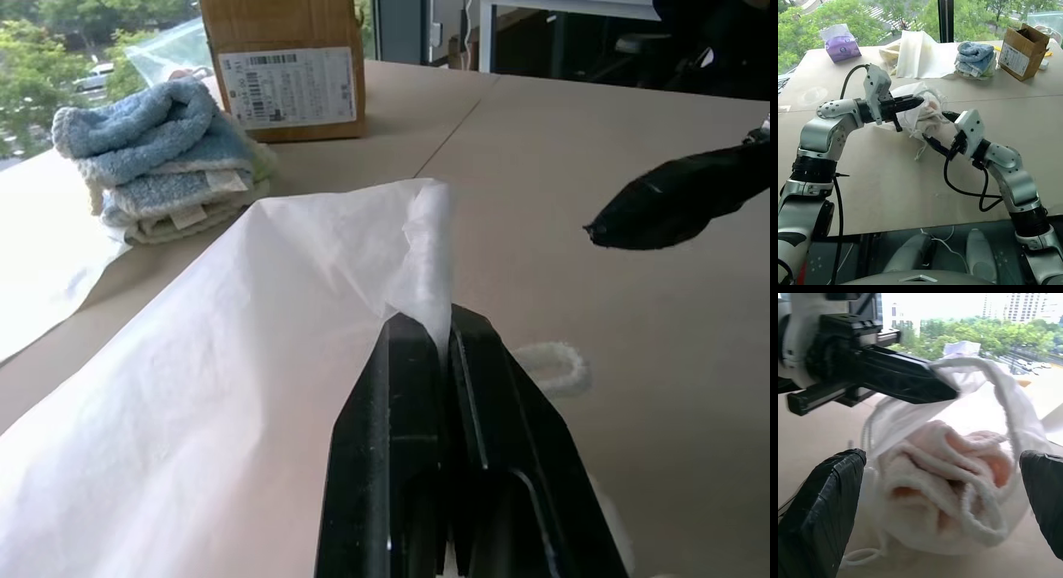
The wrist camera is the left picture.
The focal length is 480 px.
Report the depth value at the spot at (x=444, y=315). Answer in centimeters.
Around 8.1 cm
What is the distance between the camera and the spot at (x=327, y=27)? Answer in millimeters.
Around 406 mm
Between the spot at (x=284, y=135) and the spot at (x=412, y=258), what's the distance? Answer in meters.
Around 0.400 m
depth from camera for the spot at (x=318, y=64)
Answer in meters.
Around 0.421 m
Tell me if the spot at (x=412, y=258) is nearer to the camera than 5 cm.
No
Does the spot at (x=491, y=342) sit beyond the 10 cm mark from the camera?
No
